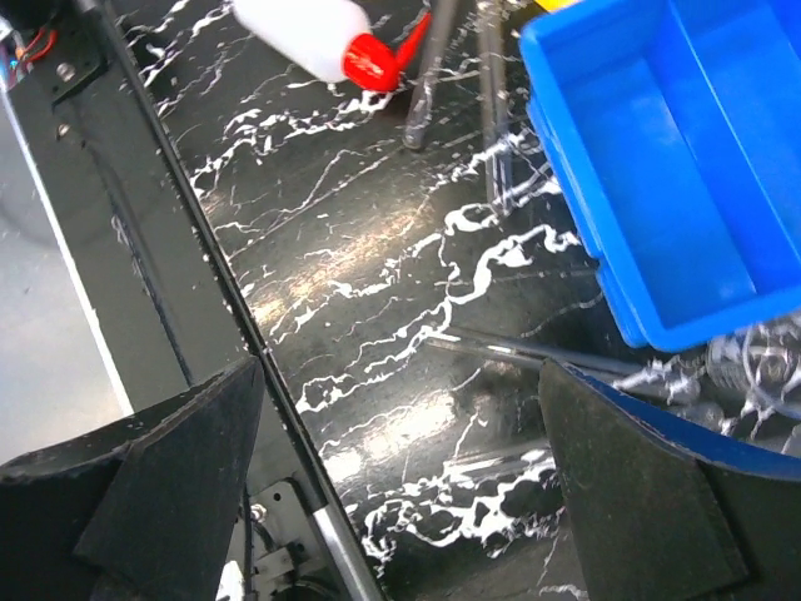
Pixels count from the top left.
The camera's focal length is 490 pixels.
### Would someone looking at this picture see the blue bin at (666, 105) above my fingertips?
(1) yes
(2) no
(1)

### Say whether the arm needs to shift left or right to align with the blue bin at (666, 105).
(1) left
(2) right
(2)

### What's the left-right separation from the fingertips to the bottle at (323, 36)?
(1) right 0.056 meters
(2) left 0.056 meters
(2)

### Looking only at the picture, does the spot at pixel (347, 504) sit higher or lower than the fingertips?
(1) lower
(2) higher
(1)

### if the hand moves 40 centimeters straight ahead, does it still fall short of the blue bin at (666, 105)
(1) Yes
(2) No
(2)

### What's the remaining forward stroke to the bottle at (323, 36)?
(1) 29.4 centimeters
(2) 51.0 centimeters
(1)

